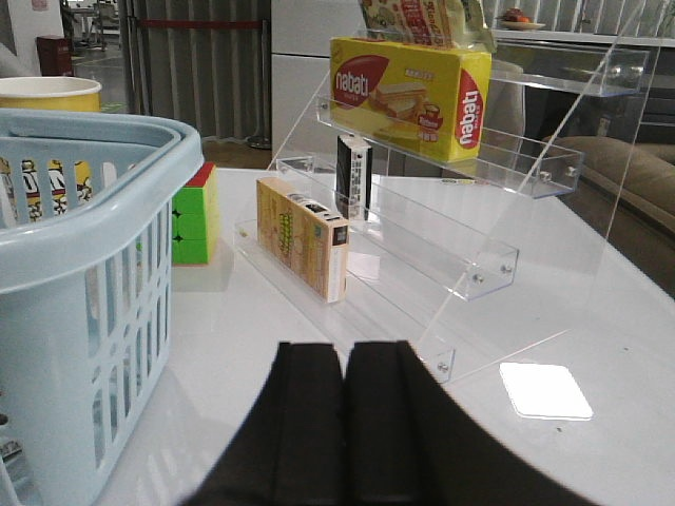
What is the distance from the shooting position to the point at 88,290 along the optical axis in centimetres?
25.5

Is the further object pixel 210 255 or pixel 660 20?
pixel 210 255

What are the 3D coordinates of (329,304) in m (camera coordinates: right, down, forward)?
(-0.005, 0.062, 0.505)

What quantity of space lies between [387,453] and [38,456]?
0.232 m

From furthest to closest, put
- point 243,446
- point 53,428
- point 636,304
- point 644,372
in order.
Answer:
point 636,304
point 644,372
point 53,428
point 243,446

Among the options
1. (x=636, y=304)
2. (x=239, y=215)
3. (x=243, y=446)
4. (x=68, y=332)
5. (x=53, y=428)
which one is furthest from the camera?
(x=239, y=215)

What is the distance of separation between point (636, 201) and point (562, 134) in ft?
3.181

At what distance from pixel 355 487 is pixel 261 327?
402 millimetres

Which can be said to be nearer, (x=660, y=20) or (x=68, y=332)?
(x=68, y=332)

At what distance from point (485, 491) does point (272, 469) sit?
2.9cm

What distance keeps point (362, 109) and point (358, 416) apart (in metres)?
0.478

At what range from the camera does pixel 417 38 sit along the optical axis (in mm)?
512

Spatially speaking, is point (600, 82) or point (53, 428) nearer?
point (53, 428)

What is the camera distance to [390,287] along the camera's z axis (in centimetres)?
54.5

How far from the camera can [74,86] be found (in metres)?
0.566

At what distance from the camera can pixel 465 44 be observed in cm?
47.9

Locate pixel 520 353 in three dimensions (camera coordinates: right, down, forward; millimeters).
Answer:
(160, 97, 449)

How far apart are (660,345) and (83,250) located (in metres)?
0.484

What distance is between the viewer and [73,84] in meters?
0.570

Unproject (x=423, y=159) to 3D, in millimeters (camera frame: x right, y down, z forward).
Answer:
(82, -75, 481)

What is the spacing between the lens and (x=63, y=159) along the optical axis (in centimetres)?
37.4

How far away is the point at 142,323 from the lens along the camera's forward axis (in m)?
0.320

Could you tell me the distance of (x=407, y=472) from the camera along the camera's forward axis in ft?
0.253
